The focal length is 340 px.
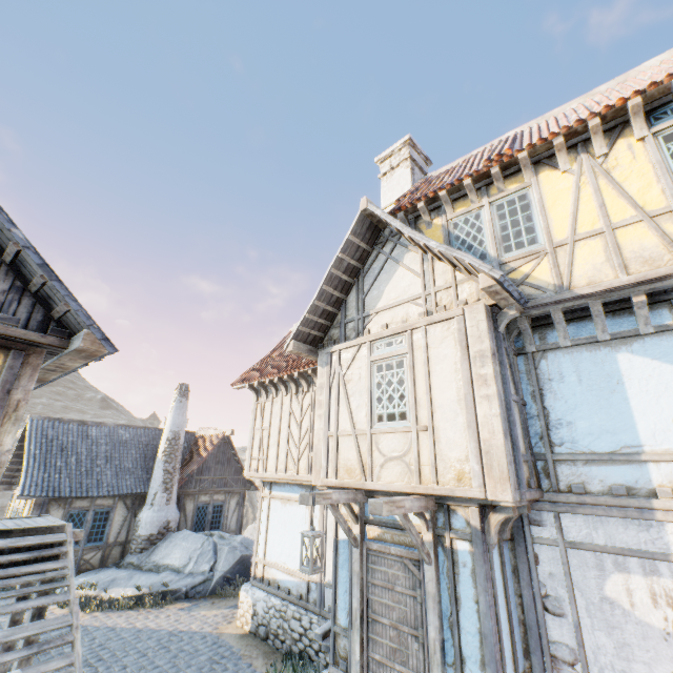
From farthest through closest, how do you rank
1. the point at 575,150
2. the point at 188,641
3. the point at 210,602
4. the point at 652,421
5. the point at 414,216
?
1. the point at 210,602
2. the point at 188,641
3. the point at 414,216
4. the point at 575,150
5. the point at 652,421

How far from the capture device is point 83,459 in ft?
48.1

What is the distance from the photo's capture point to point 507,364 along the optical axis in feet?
18.5

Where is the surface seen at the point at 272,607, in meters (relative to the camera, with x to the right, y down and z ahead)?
(-1.71, 7.28, 9.05)

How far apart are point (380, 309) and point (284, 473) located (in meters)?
5.54

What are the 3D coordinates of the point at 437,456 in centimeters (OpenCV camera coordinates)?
(164, 195, 545)

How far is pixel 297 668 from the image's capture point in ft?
25.1

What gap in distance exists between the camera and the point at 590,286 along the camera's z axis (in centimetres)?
518

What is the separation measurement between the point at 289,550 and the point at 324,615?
187cm

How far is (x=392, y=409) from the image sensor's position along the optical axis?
6305 millimetres

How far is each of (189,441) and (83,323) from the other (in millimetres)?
16624

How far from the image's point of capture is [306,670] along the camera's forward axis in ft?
24.5

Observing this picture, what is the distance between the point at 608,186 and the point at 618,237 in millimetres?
963

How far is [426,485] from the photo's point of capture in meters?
5.43

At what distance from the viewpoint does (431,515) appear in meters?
5.33

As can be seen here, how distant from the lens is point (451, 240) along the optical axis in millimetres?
7059

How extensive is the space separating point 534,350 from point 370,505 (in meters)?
3.87

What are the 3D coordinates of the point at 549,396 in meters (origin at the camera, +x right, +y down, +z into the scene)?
(3.57, 1.01, 5.64)

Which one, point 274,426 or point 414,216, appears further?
point 274,426

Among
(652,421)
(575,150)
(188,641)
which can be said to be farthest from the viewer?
(188,641)

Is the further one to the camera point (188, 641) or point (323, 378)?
point (188, 641)

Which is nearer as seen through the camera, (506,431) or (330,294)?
(506,431)

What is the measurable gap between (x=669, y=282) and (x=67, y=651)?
14.5m
